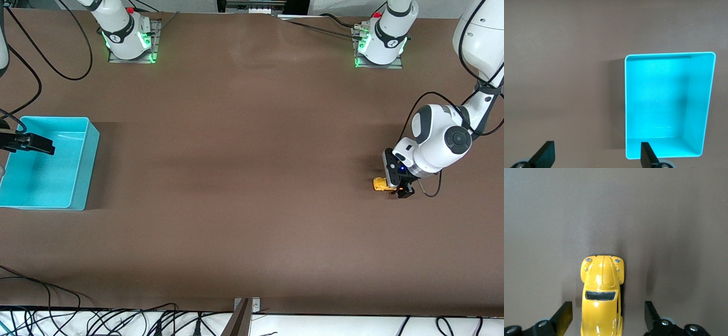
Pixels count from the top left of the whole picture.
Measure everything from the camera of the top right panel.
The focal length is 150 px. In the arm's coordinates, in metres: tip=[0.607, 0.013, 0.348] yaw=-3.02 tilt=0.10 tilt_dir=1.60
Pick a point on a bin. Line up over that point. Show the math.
Bin: pixel (699, 106)
Going straight down, the gripper lands at: (605, 87)
Offset right in the image ≈ 0.297 m
Offset up in the image ≈ -0.054 m
Image right, in the arm's axes = (cos(yaw), sin(yaw)) = (cos(-3.02), sin(-3.02)) = (-0.993, -0.121)
Image up, in the arm's axes = (-sin(yaw), cos(yaw)) = (0.121, -0.993)
Move = offset right × image right + offset up × image up = 0.297 × (-0.993, -0.121) + (-0.054) × (0.121, -0.993) = (-0.301, 0.018) m
Target = tip + move = (0.607, 0.013) + (-0.301, 0.018) = (0.306, 0.031) m
Distance to move = √((-0.301)² + 0.018²) = 0.302 m
Lined up before the move (within 0.02 m)? 0.302 ≥ 0.02, so no
